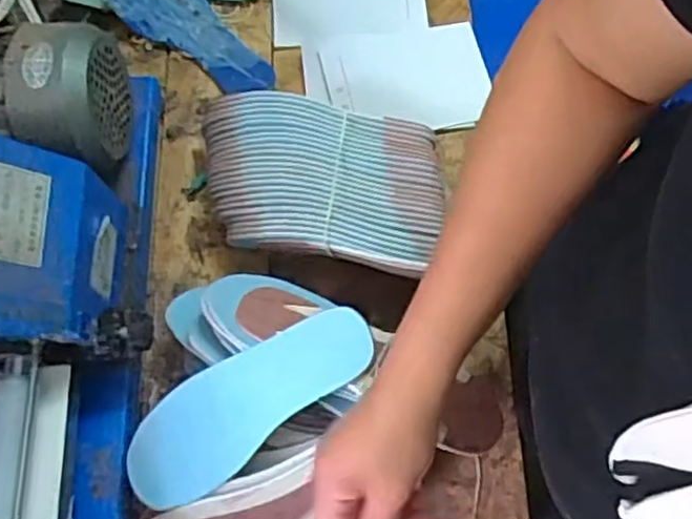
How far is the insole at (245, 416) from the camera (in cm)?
58.0
